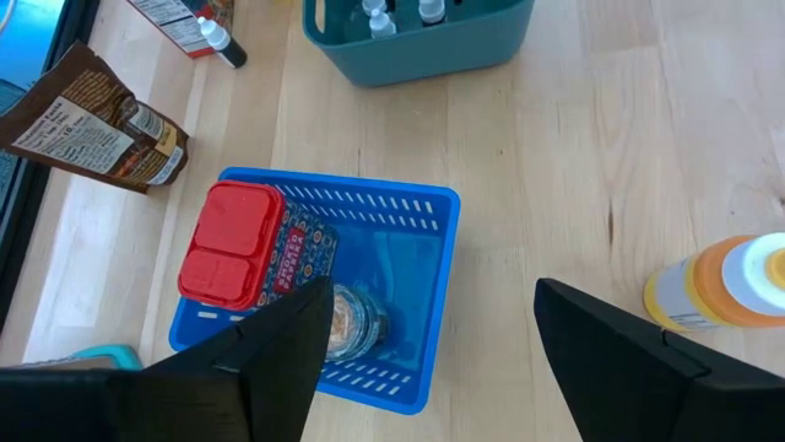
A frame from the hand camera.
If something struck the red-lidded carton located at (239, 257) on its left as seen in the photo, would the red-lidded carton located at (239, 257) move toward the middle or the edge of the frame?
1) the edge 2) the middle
2
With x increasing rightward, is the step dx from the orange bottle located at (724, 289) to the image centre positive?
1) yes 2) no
2
